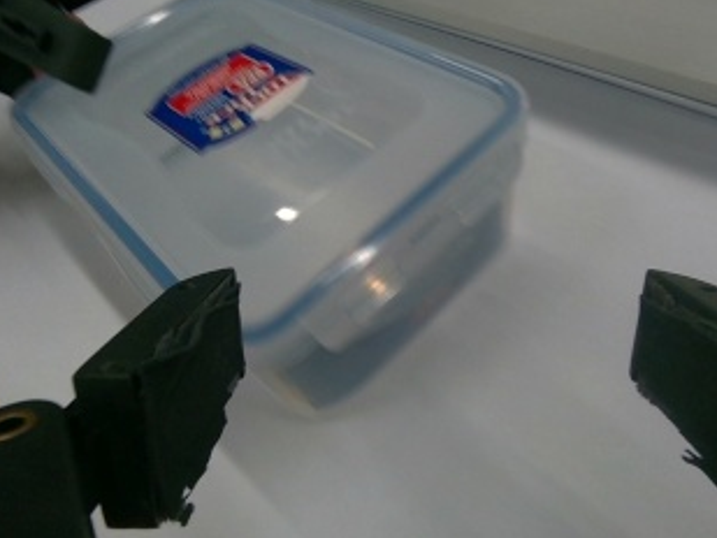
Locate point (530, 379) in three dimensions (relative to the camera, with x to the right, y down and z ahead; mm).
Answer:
(60, 39, 173)

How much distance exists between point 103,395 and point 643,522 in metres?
0.149

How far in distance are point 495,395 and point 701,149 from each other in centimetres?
14.5

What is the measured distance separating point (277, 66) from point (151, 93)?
5.3cm

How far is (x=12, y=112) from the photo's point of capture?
0.738 feet

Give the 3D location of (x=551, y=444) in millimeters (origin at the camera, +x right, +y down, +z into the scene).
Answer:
(63, 57, 159)

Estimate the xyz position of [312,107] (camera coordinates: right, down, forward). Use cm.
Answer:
(-1.6, -5.6, 17.7)

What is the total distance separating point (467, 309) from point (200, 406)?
13.4cm

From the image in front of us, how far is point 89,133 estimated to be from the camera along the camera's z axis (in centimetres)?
20.3

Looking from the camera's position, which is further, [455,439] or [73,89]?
[73,89]

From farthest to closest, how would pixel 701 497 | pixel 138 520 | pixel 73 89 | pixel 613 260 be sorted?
pixel 73 89 > pixel 613 260 > pixel 701 497 > pixel 138 520

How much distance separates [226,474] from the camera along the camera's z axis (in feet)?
0.593

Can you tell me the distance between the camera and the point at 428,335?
0.630ft

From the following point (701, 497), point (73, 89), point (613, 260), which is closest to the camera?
point (701, 497)

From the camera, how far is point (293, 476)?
6.87 inches

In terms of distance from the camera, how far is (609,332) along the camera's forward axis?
174mm

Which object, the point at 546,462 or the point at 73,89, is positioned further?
the point at 73,89

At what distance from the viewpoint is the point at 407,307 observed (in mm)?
196

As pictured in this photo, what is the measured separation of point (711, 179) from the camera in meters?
0.199

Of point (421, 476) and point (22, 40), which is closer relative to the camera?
point (421, 476)

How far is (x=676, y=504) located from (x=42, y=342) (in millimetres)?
255

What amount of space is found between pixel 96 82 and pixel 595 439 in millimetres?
230

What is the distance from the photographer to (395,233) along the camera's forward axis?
5.71 inches
